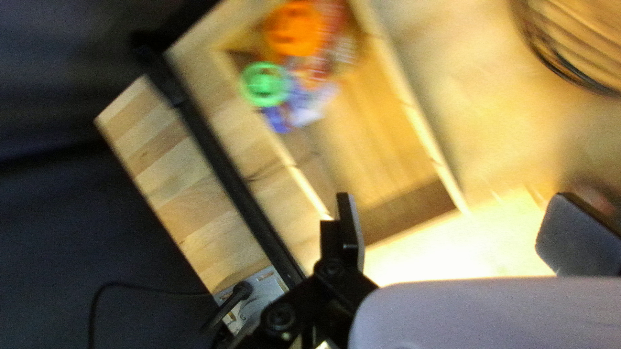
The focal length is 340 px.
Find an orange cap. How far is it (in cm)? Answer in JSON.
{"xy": [294, 30], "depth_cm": 21.3}
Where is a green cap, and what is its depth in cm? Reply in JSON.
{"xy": [265, 84], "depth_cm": 23.8}
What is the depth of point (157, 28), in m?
0.602
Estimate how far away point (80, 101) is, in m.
0.664
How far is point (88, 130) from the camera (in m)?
0.778
